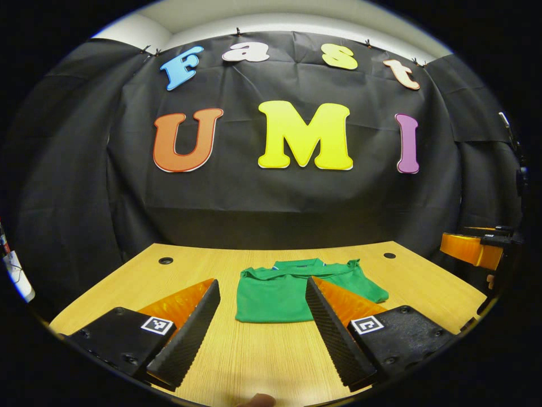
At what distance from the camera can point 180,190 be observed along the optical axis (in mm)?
615

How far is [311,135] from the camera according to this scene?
0.596 m

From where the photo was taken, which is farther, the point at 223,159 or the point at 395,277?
the point at 223,159

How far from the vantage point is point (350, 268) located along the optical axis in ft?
1.591

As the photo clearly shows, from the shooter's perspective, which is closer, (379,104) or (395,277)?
(395,277)

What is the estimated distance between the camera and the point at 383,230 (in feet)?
2.151

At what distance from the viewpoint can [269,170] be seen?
0.617 meters

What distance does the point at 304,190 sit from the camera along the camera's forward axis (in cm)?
60.8

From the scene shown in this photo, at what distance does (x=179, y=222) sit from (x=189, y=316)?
627 mm

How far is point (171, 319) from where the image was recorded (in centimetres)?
7.2

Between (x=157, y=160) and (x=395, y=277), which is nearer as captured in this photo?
(x=395, y=277)

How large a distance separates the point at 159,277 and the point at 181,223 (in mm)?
273

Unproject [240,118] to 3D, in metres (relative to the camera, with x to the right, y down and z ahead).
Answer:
(-0.115, -0.365, 0.611)

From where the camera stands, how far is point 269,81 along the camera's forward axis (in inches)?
23.40

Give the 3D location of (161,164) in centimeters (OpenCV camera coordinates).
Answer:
(-43.4, -18.0, 60.7)

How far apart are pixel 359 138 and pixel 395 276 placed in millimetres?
562

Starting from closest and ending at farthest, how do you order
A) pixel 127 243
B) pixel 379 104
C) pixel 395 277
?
pixel 395 277 → pixel 379 104 → pixel 127 243

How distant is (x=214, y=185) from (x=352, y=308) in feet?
1.995

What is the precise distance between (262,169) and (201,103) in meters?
0.433

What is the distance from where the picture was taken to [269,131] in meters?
0.605

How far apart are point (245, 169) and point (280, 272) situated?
15.87 inches

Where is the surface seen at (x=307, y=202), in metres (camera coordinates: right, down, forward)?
(0.127, -0.006, 0.612)

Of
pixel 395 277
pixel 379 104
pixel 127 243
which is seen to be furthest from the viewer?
pixel 127 243
